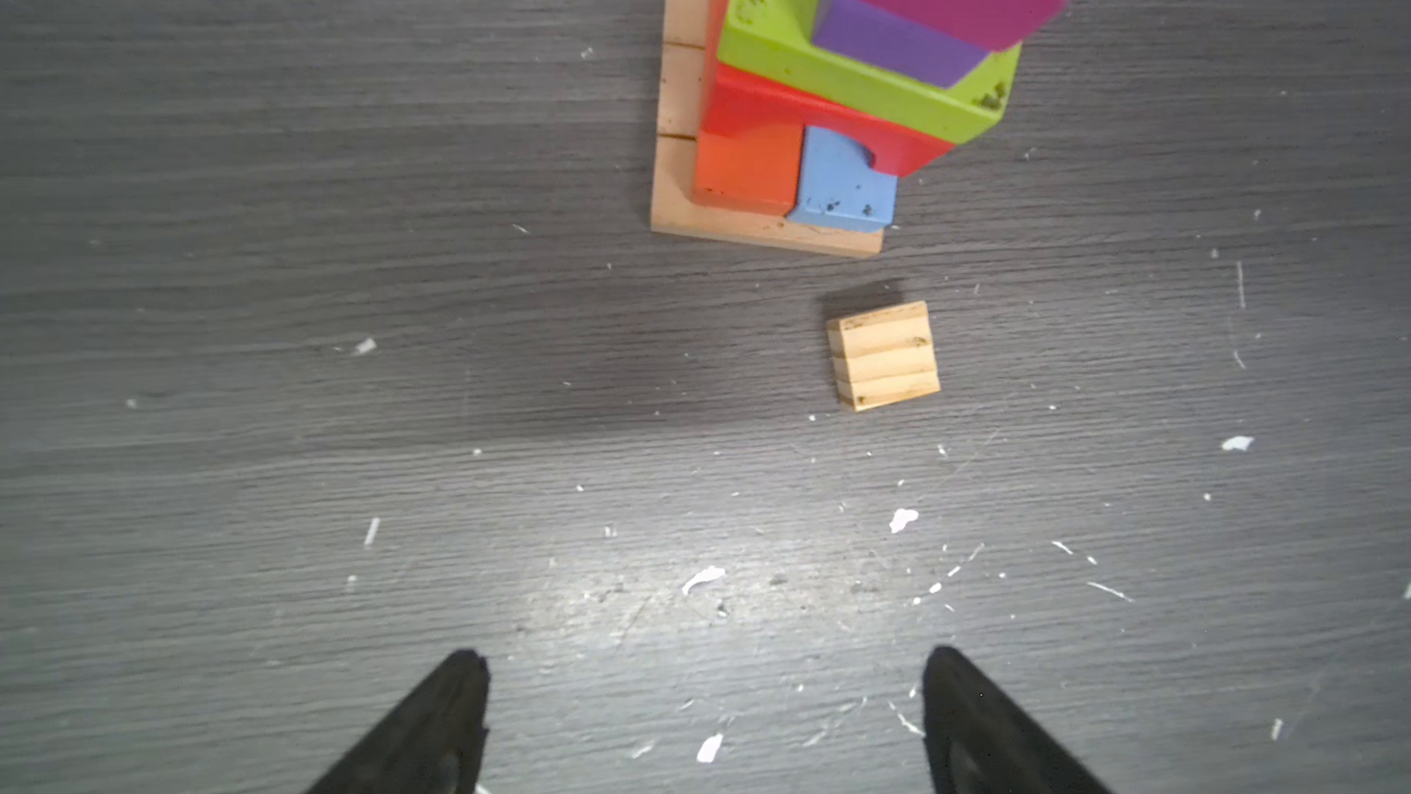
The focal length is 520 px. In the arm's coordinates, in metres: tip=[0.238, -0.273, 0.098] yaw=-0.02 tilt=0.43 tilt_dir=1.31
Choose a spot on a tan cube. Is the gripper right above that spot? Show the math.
Tan cube: at (883, 355)
Where the gripper would land: (661, 528)
Offset right in the picture ~ 0.072 m
Offset up in the picture ~ 0.055 m
Picture right, in the arm's axes = (cos(yaw), sin(yaw)) = (cos(-0.02), sin(-0.02)) = (1.000, -0.020)
Picture up, in the arm's axes = (-sin(yaw), cos(yaw)) = (0.020, 1.000)
Move = offset right * picture right + offset up * picture up = 0.072 * (1.000, -0.020) + 0.055 * (0.020, 1.000) = (0.073, 0.054) m
New position = tip + move = (0.238, -0.273) + (0.073, 0.054) = (0.311, -0.219) m
Distance to move = sqrt(0.073**2 + 0.054**2) = 0.091 m
Lined up (within 0.02 m)? 0.091 >= 0.02, so no
